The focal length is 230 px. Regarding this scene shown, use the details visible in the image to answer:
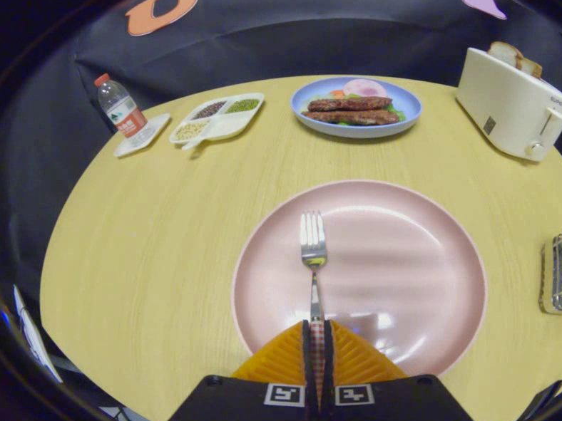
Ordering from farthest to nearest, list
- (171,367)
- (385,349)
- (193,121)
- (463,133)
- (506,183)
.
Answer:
(193,121), (463,133), (506,183), (171,367), (385,349)

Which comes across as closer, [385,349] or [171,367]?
[385,349]

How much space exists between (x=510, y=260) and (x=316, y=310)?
0.21m

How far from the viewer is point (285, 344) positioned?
0.10 metres

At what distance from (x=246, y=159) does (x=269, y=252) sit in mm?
170

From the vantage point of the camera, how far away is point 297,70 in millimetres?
531

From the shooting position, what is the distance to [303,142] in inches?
12.15

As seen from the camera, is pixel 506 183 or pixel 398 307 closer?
pixel 398 307

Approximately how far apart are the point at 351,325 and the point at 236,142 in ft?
1.04

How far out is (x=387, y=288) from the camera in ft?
0.53

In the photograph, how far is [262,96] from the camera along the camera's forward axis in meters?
0.40

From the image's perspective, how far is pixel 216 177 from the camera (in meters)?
0.30

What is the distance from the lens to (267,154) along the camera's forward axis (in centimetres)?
30.5

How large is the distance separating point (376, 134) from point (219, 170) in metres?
0.21

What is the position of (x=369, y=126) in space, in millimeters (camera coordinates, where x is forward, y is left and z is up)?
(250, -103, 121)

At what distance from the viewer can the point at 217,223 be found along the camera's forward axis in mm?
246

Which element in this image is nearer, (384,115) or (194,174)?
(384,115)

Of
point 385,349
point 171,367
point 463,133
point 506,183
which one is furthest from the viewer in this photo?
point 463,133

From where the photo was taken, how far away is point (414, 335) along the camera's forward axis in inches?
5.10

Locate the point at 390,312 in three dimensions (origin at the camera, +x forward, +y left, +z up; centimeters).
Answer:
(14.8, -8.3, -9.2)

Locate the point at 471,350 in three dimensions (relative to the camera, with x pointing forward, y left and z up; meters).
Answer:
(0.105, -0.152, -0.135)

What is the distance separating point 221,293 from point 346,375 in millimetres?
149

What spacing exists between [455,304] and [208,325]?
0.22 m
